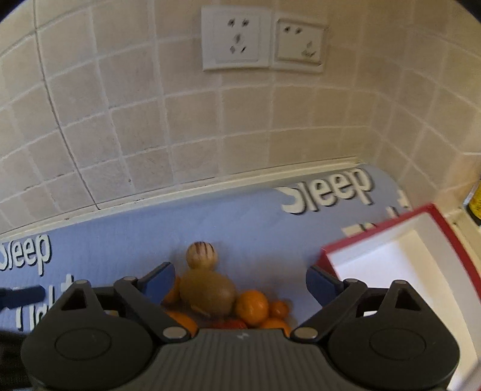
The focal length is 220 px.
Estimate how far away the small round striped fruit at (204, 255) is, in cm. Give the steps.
Actual size ≈ 3.9 cm
Endpoints: (185, 255), (217, 255)
Apparent size = 217 − 185 = 32 px
Depth = focal length × actual size ÷ apparent size = 220 × 3.9 ÷ 32 = 26.8 cm
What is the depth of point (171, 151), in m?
0.305
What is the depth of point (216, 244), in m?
0.310
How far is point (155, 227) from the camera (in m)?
0.321
